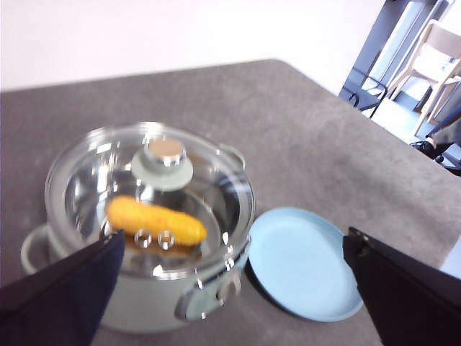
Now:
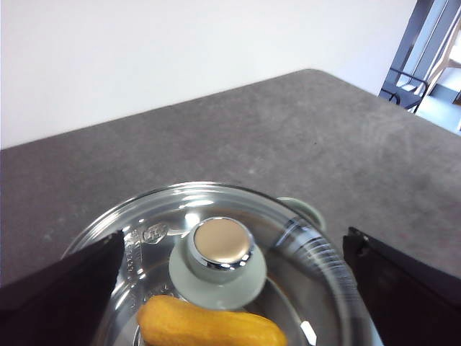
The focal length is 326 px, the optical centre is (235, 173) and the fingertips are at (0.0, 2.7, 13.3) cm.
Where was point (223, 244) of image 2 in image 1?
[166, 150]
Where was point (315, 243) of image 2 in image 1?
[232, 172]
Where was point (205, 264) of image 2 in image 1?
[154, 161]
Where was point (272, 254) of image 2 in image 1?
[203, 181]
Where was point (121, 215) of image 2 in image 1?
[104, 137]
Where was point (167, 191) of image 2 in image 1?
[135, 125]
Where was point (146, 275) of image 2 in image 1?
[118, 188]
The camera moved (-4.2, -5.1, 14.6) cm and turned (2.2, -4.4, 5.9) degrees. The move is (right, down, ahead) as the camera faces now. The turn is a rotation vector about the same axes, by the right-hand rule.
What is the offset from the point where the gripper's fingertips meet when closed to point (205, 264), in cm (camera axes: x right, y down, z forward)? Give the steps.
Same point in image 1: (154, 161)
Lens distortion: small
Without the rotation = (154, 161) rotated by (-2.2, 4.4, -5.9) degrees = (180, 181)
Shift in y = 181 - 264 = -83 px
Pixels from centre = 181 - 173 = 8 px
Depth = (focal length * move down - pixels from centre * move ahead) / shift = (326 * (-5.1) - 8 * 14.6) / (-83) = (-1662.6 - 116.8) / (-83) = -1779.4 / (-83) = 21.4 cm
Right of the camera = (x - centre x) * depth / focal length = (205 - 235) * 21.4 / 326 = -2.0 cm
Down from the camera = (y - centre y) * depth / focal length = (264 - 173) * 21.4 / 326 = 6.0 cm
From the fingertips = (right, down, depth) - fingertips = (-2.0, 6.0, 21.4) - (0.0, 2.7, 13.3) = (-2.0, 3.3, 8.1) cm
Between the fingers? no
